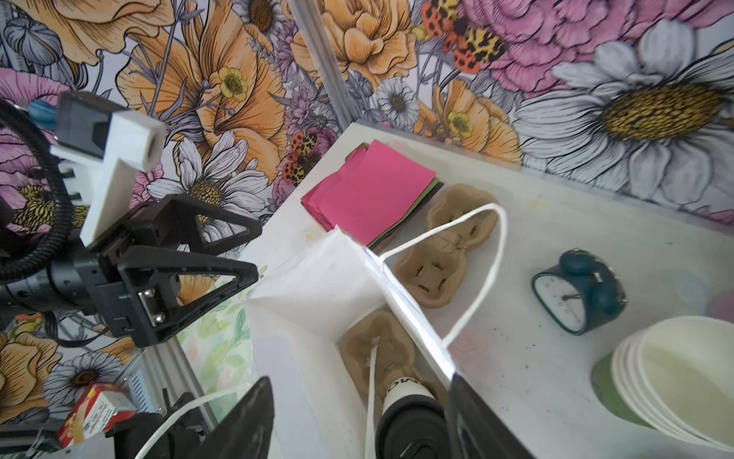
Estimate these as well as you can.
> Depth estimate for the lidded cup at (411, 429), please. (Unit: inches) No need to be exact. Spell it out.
Ten inches.
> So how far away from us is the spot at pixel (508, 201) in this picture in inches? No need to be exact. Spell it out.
Nineteen inches.
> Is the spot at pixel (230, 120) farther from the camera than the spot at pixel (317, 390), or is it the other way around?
The spot at pixel (230, 120).
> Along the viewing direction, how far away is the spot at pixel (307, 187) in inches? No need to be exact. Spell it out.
Twenty-seven inches.
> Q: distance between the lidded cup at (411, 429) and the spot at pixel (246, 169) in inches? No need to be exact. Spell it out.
Twenty-four inches.
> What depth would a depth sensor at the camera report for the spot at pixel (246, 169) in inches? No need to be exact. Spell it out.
Twenty-five inches.
